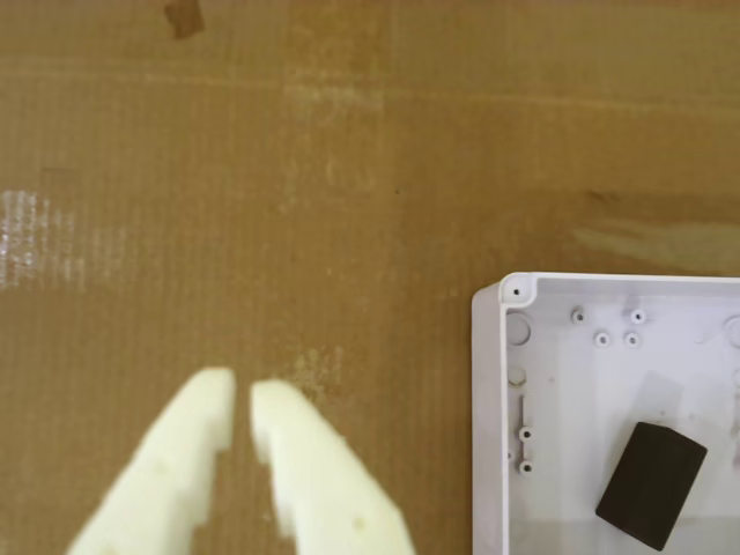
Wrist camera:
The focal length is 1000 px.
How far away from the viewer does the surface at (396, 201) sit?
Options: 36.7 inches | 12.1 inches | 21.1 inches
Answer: 12.1 inches
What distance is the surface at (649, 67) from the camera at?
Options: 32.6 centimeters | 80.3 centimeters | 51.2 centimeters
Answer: 32.6 centimeters
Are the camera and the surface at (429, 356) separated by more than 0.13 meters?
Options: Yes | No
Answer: Yes
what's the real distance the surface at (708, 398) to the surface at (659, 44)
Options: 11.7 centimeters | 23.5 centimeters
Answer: 11.7 centimeters
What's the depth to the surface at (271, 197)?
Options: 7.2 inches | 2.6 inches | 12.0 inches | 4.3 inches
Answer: 12.0 inches
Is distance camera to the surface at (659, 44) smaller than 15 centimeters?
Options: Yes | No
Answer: No
